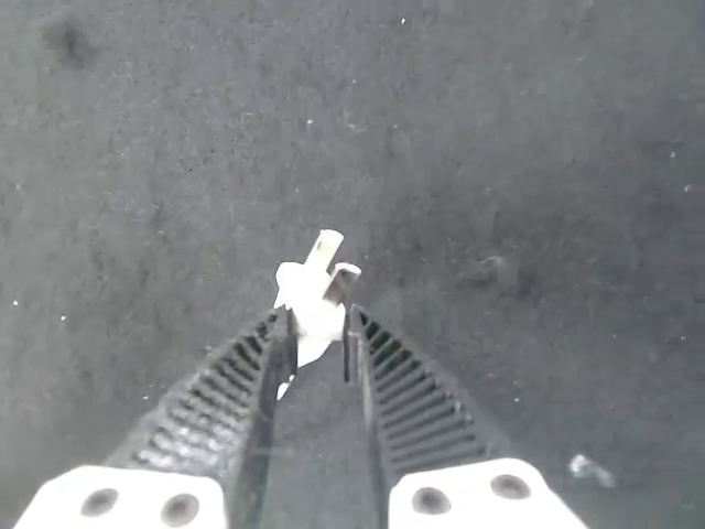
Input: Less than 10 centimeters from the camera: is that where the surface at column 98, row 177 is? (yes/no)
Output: No.
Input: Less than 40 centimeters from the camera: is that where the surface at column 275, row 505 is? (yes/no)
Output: Yes.
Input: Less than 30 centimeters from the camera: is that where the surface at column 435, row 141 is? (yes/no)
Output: Yes.
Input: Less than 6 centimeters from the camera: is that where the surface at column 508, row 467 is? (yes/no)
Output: No.
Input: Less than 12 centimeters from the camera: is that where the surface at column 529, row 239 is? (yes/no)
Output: No.
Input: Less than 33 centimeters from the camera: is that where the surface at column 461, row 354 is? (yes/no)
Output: Yes.
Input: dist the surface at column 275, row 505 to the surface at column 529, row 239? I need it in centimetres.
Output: 12.3 centimeters.
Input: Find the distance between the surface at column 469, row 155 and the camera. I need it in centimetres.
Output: 16.4 centimeters.
